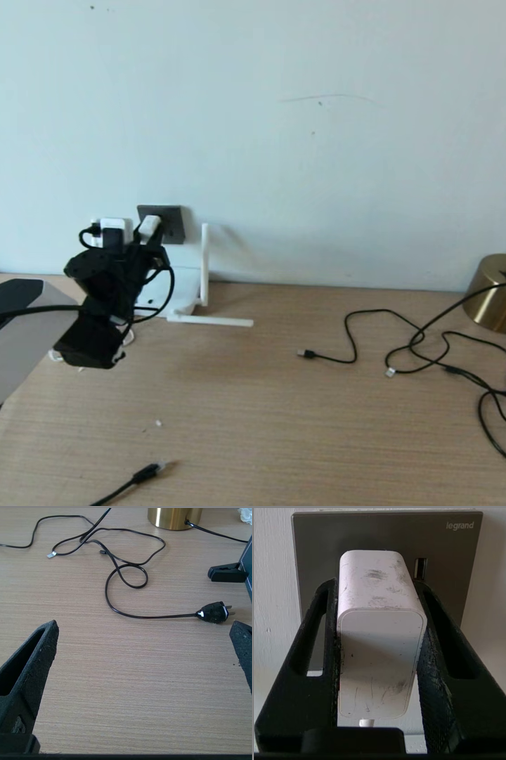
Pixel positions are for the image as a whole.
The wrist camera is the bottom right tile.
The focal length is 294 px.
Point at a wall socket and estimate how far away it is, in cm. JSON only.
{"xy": [384, 532], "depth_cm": 14.3}
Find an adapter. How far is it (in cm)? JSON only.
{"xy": [377, 638], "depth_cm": 9.9}
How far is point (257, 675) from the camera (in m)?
0.189
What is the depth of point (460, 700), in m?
0.072
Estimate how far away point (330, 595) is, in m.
0.119
